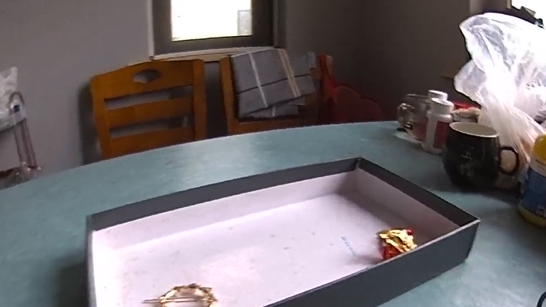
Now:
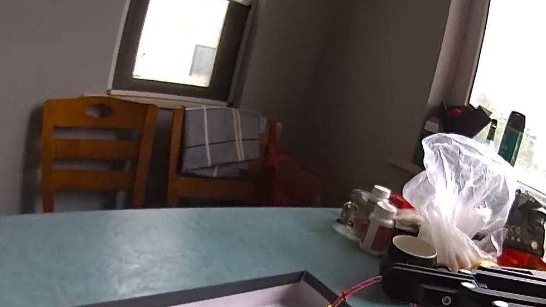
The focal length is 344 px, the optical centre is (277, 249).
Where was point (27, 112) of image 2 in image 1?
[74, 93]
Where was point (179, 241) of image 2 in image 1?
[234, 159]
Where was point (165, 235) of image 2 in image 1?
[220, 157]
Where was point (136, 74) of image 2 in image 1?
[175, 37]
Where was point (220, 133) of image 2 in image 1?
[270, 74]
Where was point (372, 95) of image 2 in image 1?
[415, 14]
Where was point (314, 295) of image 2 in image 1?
[372, 180]
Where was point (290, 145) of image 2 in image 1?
[346, 78]
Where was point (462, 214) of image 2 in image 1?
[518, 94]
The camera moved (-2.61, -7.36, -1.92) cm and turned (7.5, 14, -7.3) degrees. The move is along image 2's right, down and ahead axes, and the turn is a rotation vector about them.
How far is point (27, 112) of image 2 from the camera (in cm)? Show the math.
Match in image 1: (74, 93)
Lens distortion: too large to triangulate
Estimated depth ~ 89.6 cm
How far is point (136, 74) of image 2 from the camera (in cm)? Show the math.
Match in image 1: (175, 37)
Lens distortion: too large to triangulate
Estimated depth ~ 115.5 cm
